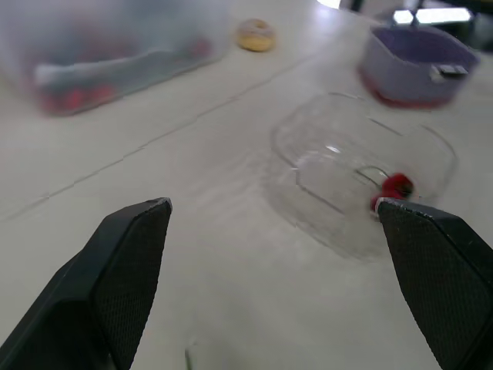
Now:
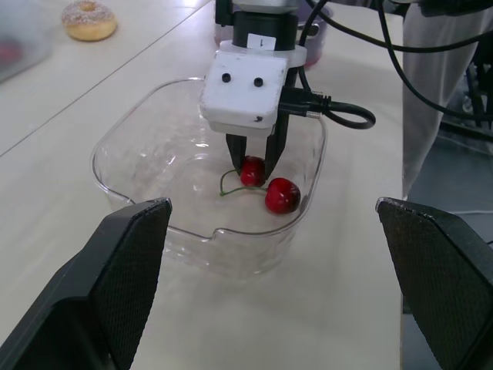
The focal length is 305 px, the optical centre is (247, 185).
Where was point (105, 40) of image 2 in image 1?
[264, 52]
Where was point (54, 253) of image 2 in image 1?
[226, 194]
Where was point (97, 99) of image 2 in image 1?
[257, 95]
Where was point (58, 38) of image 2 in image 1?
[230, 45]
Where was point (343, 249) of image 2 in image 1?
hidden
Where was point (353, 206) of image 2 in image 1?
hidden
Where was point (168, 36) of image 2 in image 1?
[314, 57]
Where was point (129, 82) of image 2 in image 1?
[282, 88]
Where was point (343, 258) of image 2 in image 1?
hidden
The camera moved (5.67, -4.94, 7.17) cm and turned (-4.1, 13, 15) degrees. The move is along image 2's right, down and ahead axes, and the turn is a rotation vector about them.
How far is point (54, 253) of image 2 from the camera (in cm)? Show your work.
Match in image 1: (226, 194)
Lens distortion: small
Without the rotation = (226, 194) rotated by (4.1, -13, -15) degrees = (155, 187)
Shift in x = 155 - 54 = 101 px
Pixels from centre = 155 - 247 = -92 px
Depth = (focal length * move right - pixels from centre * move ahead) / shift = (305 * 5.67 - (-92) * 7.17) / 101 = (1729.35 - (-659.64)) / 101 = 2388.99 / 101 = 23.7 cm
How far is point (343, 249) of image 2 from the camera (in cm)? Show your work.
Match in image 1: hidden, so can't triangulate
Estimated depth: about 24.9 cm
